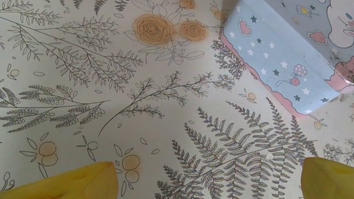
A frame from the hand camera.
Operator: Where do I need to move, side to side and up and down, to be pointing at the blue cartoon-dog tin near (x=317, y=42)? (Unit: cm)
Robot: Approximately 8.8cm to the right and 0.5cm up.
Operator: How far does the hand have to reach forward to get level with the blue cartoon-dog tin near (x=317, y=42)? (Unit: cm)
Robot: Something like 13.1cm.
